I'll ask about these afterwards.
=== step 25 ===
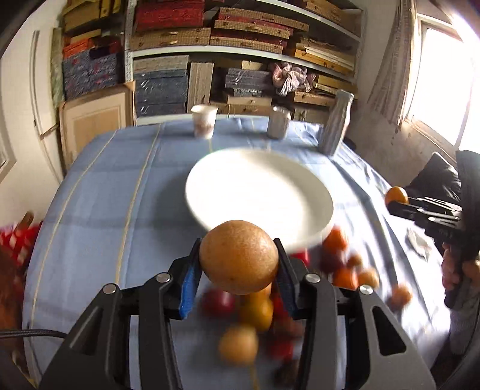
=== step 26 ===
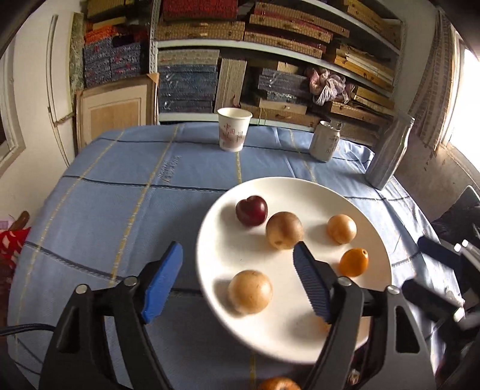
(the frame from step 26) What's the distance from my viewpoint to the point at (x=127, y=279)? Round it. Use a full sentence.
Relative to the camera, the point at (x=127, y=279) sits at a depth of 7 centimeters.
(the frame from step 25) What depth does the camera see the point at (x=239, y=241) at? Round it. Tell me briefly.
The camera depth at the point at (x=239, y=241) is 9 centimeters.
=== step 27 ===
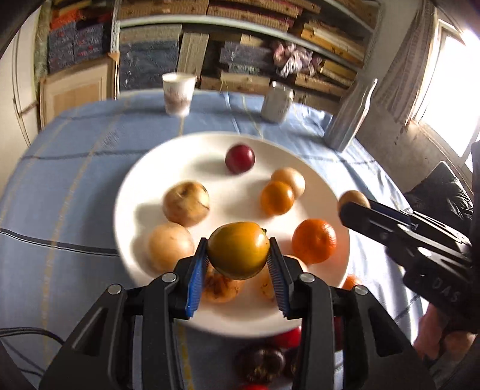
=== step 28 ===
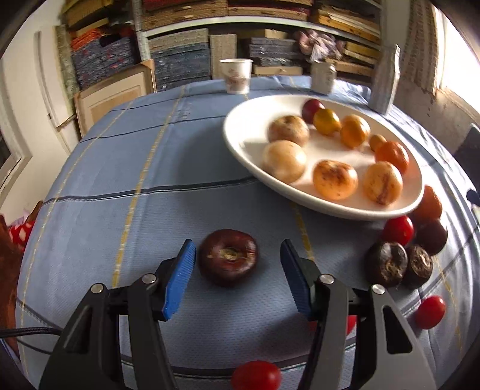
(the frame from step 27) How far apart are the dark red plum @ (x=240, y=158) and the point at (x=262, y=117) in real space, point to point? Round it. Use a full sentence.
Measured in 3D, the distance from the dark red plum @ (x=240, y=158) to the point at (x=262, y=117) is 24 centimeters.
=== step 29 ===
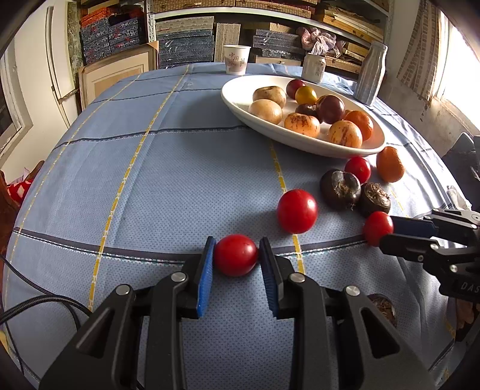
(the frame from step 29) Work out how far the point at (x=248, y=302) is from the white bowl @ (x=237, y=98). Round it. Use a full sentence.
Taking depth into account, the point at (x=248, y=302) and the white bowl @ (x=237, y=98) are 26 centimeters apart.
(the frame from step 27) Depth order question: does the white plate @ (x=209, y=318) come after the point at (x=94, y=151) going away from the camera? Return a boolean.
False
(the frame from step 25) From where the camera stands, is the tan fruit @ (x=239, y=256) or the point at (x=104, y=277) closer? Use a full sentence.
Of the tan fruit @ (x=239, y=256) and the point at (x=104, y=277), the one in front from the camera's view is the tan fruit @ (x=239, y=256).
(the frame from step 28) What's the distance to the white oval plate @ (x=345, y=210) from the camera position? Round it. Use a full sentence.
Looking through the camera, the white oval plate @ (x=345, y=210) is about 11 centimeters away.
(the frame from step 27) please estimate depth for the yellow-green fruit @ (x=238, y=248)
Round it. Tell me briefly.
The camera depth at the yellow-green fruit @ (x=238, y=248) is 9 centimeters.
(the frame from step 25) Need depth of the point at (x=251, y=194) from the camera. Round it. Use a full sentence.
The distance between the lens and the point at (x=251, y=194) is 33 centimeters.
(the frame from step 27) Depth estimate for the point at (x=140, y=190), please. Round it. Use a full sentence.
The point at (x=140, y=190) lies at roughly 18 centimeters from the camera.
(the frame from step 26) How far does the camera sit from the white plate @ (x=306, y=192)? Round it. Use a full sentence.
The camera sees the white plate @ (x=306, y=192) at a depth of 28 centimeters.
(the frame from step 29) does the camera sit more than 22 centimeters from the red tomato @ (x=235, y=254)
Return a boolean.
False
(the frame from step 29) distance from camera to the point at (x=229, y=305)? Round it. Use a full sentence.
Judging by eye, the point at (x=229, y=305) is 10 centimeters from the camera.
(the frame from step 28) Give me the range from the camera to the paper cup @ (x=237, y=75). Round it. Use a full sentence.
Measured from the camera, the paper cup @ (x=237, y=75) is 35 centimeters away.
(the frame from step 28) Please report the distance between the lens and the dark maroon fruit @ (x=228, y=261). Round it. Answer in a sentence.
The distance between the camera and the dark maroon fruit @ (x=228, y=261) comes out to 11 centimeters.
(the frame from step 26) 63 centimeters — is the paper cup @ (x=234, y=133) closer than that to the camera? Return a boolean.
True
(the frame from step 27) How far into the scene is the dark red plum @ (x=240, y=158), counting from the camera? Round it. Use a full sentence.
Looking through the camera, the dark red plum @ (x=240, y=158) is about 23 centimeters away.
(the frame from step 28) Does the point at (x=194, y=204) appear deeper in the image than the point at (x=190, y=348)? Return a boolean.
True
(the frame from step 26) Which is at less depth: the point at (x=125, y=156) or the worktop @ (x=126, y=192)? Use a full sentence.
Comparing the point at (x=125, y=156) and the worktop @ (x=126, y=192), the smaller distance from the camera belongs to the worktop @ (x=126, y=192).
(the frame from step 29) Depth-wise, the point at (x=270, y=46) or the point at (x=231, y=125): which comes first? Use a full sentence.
Between the point at (x=270, y=46) and the point at (x=231, y=125), the one more in the foreground is the point at (x=231, y=125).
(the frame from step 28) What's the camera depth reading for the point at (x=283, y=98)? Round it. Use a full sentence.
The distance from the camera to the point at (x=283, y=98) is 27 centimeters.
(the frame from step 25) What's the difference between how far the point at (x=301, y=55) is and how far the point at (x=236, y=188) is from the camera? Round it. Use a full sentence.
The front-to-back separation from the point at (x=236, y=188) back to the point at (x=301, y=55) is 66 centimeters.
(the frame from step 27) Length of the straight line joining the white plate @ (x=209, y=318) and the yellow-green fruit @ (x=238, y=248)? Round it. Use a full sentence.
The real-world distance between the white plate @ (x=209, y=318) and the yellow-green fruit @ (x=238, y=248) is approximately 6 centimeters.
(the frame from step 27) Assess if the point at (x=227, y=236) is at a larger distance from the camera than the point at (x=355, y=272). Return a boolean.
False
